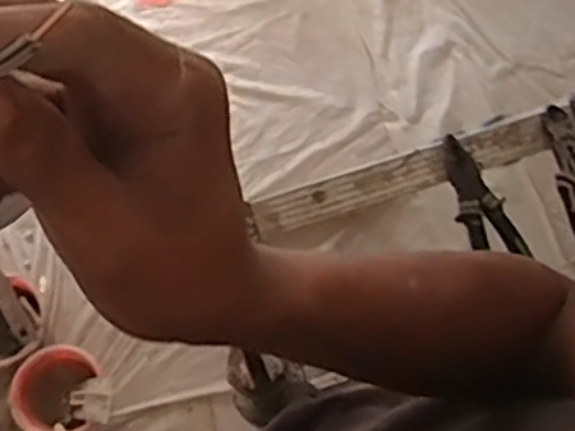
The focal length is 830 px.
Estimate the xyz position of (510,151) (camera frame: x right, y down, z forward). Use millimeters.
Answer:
(215, -61, 790)

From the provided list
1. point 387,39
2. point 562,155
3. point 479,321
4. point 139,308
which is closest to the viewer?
point 139,308

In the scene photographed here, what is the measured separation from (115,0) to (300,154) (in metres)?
0.759

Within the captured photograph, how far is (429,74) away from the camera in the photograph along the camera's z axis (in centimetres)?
258.3

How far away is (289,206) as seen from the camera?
772mm

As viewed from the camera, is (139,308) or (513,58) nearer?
(139,308)

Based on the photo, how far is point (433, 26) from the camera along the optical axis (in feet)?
8.423

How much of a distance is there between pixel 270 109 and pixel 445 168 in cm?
187.1

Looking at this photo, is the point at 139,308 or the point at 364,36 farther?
the point at 364,36

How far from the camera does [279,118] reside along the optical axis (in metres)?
2.471

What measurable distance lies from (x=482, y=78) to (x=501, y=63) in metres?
0.081

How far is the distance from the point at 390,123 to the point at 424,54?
270 millimetres

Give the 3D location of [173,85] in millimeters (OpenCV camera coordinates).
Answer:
(-31, -36, 229)

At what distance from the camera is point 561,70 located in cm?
262.3

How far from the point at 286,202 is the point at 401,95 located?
1884mm

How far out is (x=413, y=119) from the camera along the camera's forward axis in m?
2.587

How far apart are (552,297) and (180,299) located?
0.243 m

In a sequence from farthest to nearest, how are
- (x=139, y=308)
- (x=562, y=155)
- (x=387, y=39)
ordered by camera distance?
1. (x=387, y=39)
2. (x=562, y=155)
3. (x=139, y=308)

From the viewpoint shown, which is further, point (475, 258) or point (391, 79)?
point (391, 79)

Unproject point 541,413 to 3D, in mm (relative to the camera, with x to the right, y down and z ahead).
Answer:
(121, 94, 394)

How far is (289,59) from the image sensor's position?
257.3 centimetres

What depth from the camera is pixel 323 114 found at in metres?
2.461

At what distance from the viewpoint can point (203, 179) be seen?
9.80 inches
